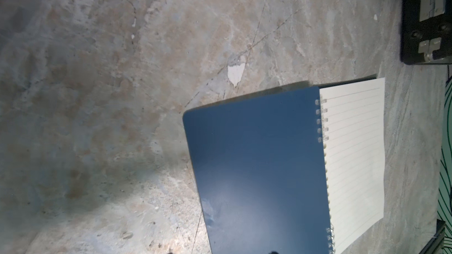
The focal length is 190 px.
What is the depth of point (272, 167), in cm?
18.5
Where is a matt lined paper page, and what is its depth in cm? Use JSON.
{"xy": [359, 156], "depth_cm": 26.4}
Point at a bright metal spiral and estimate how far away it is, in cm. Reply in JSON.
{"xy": [321, 120], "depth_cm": 21.5}
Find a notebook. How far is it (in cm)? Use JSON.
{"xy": [276, 179], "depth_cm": 18.8}
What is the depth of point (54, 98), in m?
0.106
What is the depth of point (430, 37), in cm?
26.9
